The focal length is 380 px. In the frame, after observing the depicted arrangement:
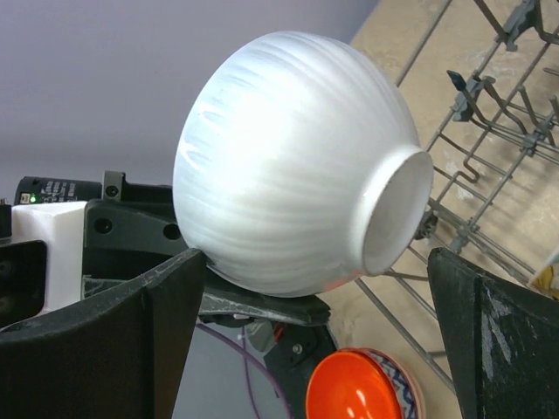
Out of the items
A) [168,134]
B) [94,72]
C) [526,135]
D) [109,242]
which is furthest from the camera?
[168,134]

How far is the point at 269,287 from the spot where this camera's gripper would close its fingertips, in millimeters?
23

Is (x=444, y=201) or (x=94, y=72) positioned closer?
(x=444, y=201)

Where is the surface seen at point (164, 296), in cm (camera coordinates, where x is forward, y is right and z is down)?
(11.3, -3.3, 2.5)

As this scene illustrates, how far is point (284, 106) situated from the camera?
125 mm

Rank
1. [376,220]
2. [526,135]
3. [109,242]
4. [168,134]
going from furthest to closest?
[168,134], [526,135], [109,242], [376,220]

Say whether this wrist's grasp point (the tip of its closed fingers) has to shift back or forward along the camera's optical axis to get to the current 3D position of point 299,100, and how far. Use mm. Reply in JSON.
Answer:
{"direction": "back", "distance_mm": 24}

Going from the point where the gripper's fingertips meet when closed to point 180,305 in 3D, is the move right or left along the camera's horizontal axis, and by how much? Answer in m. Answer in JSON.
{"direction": "left", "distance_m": 0.046}

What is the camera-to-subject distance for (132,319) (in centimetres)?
9.5

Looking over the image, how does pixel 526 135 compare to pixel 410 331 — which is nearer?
pixel 526 135

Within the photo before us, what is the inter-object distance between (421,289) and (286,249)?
1.069ft

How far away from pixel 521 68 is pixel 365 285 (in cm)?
29.7

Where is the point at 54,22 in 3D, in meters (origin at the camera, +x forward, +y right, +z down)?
(0.496, -0.273, -0.229)

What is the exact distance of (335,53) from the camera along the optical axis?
13.5 cm

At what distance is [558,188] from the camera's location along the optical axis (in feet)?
1.05

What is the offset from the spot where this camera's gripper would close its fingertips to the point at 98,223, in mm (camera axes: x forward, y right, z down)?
(41, -100, -11)

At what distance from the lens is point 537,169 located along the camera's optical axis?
0.34 m

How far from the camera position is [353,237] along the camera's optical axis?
0.435ft

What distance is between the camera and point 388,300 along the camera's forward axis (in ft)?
1.44

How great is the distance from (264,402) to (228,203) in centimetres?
52.5

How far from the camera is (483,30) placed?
0.41 metres

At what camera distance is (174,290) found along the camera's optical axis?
12.1 cm

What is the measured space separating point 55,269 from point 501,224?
36.4cm

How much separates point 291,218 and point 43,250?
13.1 centimetres

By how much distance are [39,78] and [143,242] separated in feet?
1.53

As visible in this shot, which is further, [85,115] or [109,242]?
[85,115]

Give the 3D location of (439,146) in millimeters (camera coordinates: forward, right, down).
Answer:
(426, 187, -74)
